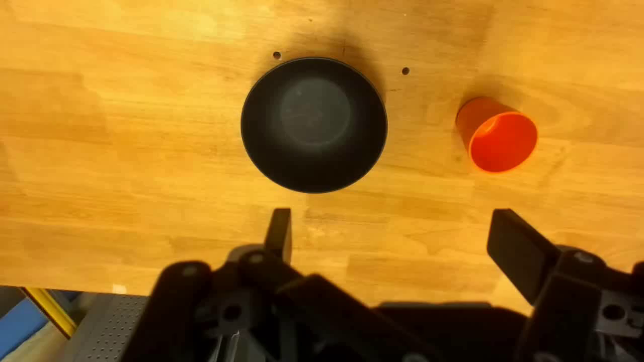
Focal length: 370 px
Tell me the distance from the viewpoint to the black bowl located at x=314, y=126. Use cm.
50.0
How far away from the viewer does the orange cup located at x=502, y=144 sit, in cm?
47.3
What depth does the camera see the tabletop located at x=150, y=201 at, in cm?
57.9
Of the two, point x=518, y=236 and point x=372, y=165, which is closest to the camera?
point x=518, y=236
Depth estimate for point x=457, y=94, please. Use cm.
47.8
What is the true 3D distance from the black bowl located at x=314, y=126 to the tabletop located at x=150, y=201, in cm?
29.1
From where this photo was taken, how far away is point x=223, y=278, in cm?
11.2
Point x=403, y=83 closer than point x=293, y=293?
no
